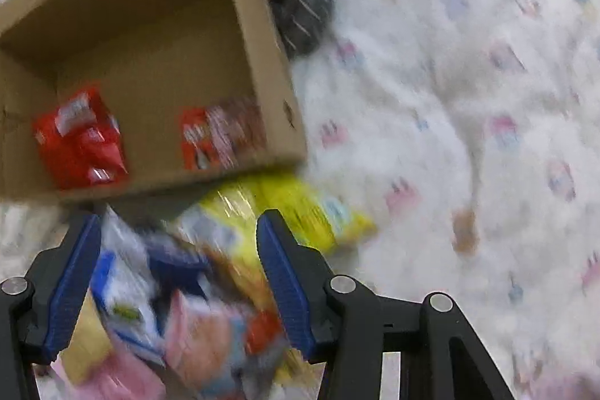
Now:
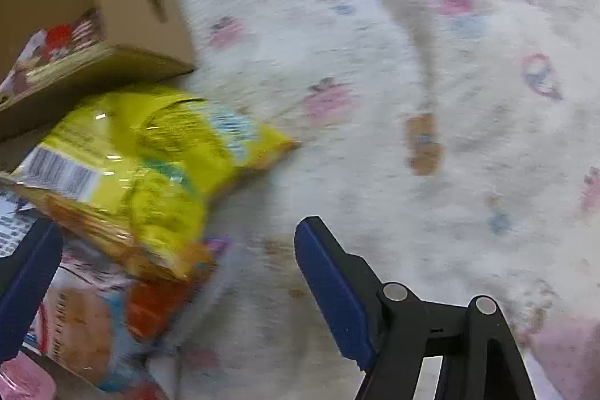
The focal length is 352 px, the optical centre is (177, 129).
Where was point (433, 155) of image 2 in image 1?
[471, 241]
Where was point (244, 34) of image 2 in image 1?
[347, 139]
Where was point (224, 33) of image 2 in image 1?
[332, 136]
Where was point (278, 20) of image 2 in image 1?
[373, 131]
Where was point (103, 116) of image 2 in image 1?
[249, 195]
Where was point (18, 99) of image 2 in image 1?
[190, 176]
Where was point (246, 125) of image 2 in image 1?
[345, 212]
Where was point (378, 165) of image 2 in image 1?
[431, 246]
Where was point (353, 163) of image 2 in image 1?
[414, 244]
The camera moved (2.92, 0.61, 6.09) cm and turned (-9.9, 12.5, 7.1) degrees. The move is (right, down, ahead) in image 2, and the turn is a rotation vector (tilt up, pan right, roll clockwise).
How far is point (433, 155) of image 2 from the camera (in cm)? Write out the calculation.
Same point in image 1: (471, 241)
Lens distortion: too large to triangulate
Depth by eye ≈ 12.3 cm
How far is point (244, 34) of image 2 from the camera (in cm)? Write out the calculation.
Same point in image 1: (347, 139)
Lens distortion: too large to triangulate
Depth by eye ≈ 18.3 cm
